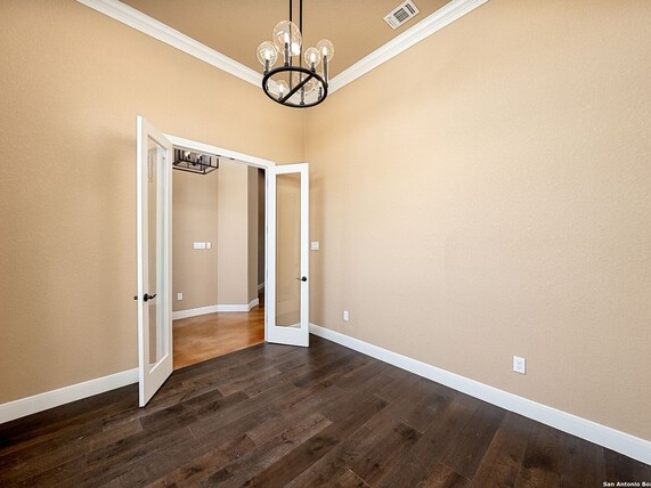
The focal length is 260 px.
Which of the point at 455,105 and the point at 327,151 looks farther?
the point at 327,151

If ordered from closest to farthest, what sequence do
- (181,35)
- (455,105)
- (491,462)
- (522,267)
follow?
(491,462) < (522,267) < (455,105) < (181,35)

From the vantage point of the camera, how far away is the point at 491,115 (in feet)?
7.01

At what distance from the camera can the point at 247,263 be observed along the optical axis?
17.0 ft

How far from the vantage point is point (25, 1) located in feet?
6.98

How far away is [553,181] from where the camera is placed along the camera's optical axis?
6.02ft

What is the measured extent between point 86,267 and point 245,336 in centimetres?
205

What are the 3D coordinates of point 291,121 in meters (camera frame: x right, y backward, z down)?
(-0.49, -3.83, -1.80)

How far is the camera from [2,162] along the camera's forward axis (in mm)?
2069

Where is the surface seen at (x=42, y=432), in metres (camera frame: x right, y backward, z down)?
(-2.03, -1.96, 1.36)

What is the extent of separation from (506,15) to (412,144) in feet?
3.86

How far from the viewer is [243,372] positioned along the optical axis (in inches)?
109

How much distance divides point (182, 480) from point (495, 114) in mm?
3375

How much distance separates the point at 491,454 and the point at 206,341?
335cm

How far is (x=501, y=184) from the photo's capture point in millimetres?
2089

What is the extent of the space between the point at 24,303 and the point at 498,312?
3.82 metres

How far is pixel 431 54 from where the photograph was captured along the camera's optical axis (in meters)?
2.53

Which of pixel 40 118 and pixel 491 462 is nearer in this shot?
pixel 491 462

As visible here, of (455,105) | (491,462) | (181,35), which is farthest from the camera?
(181,35)

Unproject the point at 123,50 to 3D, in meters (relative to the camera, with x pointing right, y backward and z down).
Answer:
(-1.90, -2.54, -1.83)

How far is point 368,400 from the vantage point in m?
2.25

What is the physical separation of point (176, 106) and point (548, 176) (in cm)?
354

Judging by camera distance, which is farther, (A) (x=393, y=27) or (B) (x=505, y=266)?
(A) (x=393, y=27)
